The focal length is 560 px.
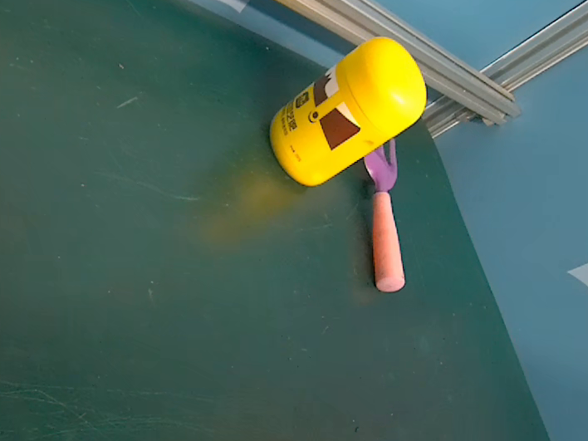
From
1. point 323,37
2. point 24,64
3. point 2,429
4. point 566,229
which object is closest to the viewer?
point 2,429

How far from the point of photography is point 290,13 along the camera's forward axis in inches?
21.23

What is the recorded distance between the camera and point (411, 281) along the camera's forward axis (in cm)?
58.5

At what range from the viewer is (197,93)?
0.435m

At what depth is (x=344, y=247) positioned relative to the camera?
0.511m

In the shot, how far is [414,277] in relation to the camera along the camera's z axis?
23.36 inches

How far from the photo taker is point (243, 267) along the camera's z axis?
1.302 feet

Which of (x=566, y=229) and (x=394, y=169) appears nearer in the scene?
(x=394, y=169)

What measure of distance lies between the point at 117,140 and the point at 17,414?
17.6 cm

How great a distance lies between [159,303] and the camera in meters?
0.325

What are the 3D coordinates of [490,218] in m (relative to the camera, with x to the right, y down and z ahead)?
(0.236, 0.001, 0.781)

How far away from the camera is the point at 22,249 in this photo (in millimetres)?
266

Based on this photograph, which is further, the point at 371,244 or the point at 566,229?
the point at 566,229

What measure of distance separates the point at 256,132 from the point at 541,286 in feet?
1.455

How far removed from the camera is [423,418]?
0.506 m

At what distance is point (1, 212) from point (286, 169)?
0.263m

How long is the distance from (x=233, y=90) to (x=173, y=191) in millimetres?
136

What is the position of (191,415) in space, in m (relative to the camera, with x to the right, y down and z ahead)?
(-0.061, 0.106, 0.312)

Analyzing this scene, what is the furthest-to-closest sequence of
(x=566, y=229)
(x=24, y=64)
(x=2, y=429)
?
1. (x=566, y=229)
2. (x=24, y=64)
3. (x=2, y=429)

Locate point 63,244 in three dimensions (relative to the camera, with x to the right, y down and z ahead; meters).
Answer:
(-0.128, 0.013, 0.287)

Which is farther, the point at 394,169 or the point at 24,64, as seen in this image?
the point at 394,169

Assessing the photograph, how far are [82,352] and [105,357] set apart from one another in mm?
14

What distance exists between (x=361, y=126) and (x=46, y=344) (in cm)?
28.1
